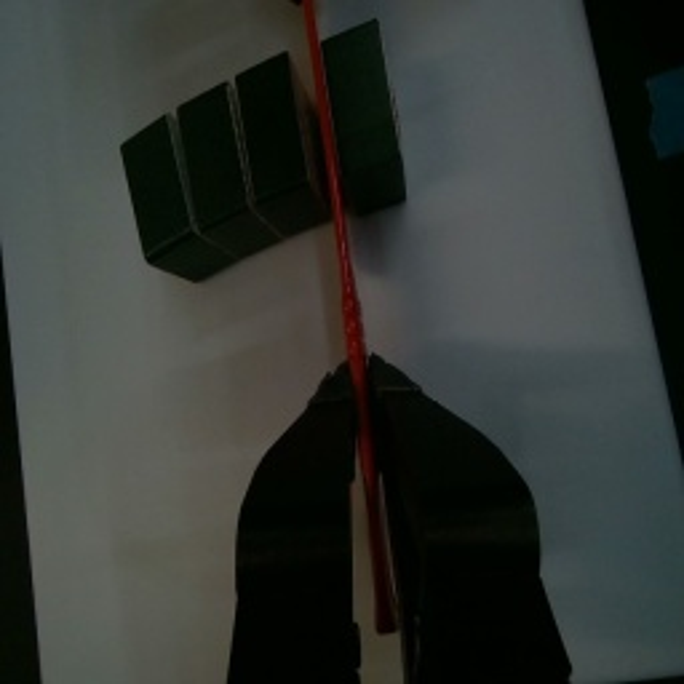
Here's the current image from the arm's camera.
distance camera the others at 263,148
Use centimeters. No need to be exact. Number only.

14

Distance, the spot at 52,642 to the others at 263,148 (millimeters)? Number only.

197

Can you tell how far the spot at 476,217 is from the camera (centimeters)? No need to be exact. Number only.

17

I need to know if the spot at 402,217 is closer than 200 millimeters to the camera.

yep

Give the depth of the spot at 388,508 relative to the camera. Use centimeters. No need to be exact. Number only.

11

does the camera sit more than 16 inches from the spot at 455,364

nope

